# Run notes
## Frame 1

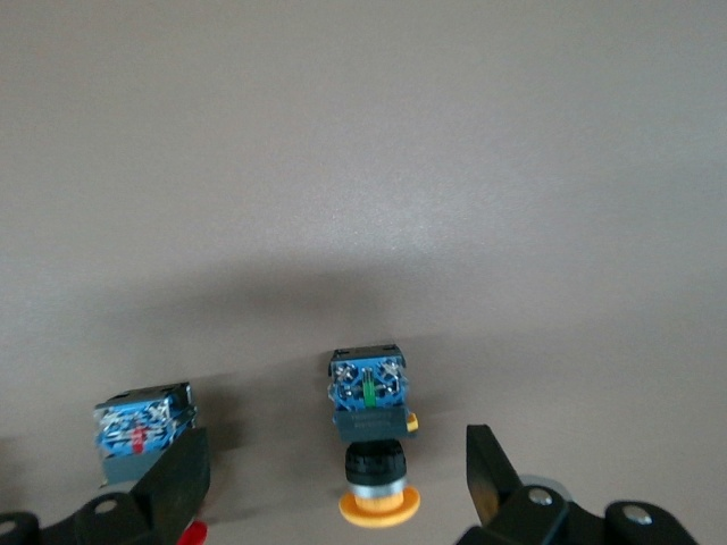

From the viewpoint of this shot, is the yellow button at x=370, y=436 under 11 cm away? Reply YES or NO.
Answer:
NO.
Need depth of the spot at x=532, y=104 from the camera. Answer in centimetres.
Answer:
22.3 cm.
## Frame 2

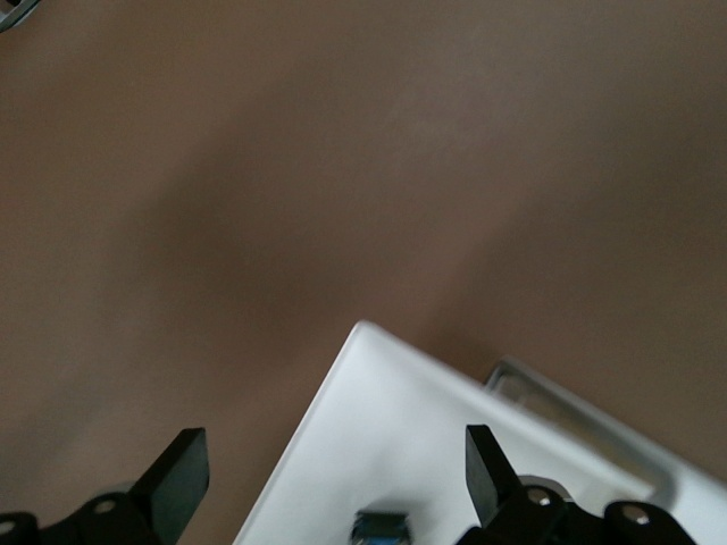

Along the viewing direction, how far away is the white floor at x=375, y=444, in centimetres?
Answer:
27.3 cm.
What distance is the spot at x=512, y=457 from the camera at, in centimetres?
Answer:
26.9 cm.
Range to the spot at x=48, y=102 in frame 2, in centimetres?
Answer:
47.9 cm.
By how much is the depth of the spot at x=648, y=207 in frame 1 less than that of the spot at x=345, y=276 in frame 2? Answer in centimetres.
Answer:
25.5 cm.
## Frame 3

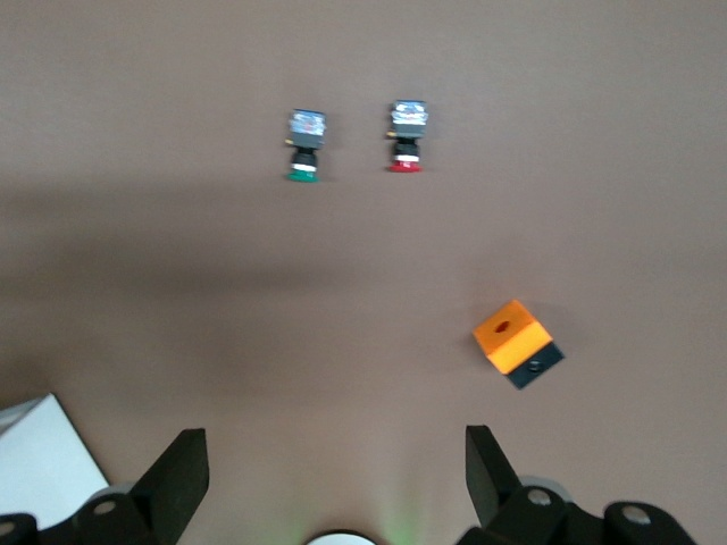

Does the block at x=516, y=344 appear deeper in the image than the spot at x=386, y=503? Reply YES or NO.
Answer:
NO.
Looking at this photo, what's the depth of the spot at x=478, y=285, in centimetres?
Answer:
57.5 cm.
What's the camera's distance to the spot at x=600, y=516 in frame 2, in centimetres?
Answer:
10.4 cm.
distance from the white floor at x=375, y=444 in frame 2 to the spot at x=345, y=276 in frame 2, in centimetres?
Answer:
23.5 cm.
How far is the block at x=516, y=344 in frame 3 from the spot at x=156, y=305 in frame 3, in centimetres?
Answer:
45.7 cm.
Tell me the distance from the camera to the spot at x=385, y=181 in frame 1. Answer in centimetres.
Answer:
22.3 cm.
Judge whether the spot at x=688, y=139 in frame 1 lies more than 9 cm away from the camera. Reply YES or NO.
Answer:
YES.
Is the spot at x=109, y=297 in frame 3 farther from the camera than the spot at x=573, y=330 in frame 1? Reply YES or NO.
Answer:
YES.
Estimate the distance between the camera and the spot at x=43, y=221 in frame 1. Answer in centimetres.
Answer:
21.8 cm.
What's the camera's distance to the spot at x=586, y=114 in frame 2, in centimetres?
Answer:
47.2 cm.
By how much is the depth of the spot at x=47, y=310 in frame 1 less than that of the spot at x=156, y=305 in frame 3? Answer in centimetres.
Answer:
35.5 cm.
